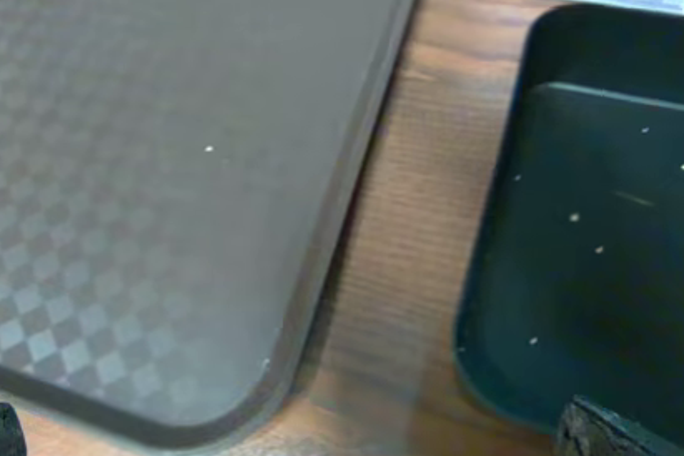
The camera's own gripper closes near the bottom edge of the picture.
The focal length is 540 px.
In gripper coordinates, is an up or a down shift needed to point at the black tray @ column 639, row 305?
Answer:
down
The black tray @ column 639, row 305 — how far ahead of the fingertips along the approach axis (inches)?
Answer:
5 in
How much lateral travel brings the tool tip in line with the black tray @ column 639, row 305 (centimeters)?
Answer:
right 14 cm
